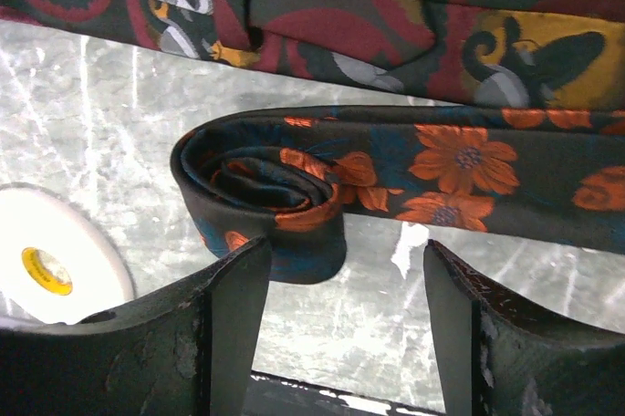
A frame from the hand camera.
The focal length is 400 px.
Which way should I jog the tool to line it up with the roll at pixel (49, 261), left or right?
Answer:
left
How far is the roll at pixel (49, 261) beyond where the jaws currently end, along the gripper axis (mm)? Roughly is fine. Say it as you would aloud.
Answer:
fifty-seven millimetres
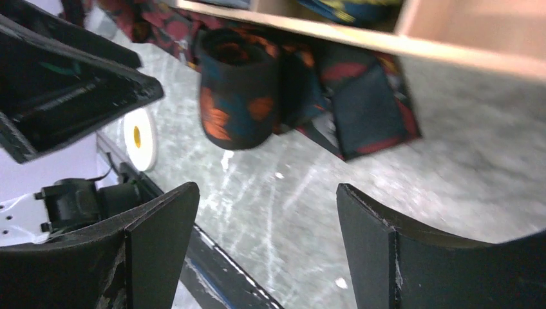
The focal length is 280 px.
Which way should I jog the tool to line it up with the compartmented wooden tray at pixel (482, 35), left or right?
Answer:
right
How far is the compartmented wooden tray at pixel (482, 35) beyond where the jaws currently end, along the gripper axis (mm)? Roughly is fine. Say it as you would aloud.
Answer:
fifty-nine millimetres
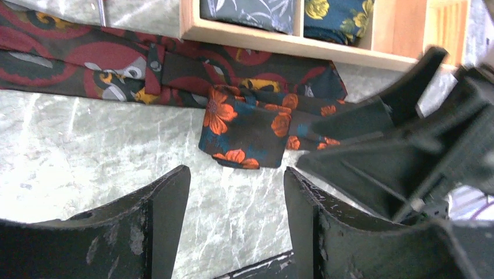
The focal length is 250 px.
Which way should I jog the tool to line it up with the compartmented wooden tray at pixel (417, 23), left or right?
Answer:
right
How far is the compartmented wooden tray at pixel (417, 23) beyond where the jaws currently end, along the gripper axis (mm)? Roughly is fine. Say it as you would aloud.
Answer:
two hundred seventy-eight millimetres
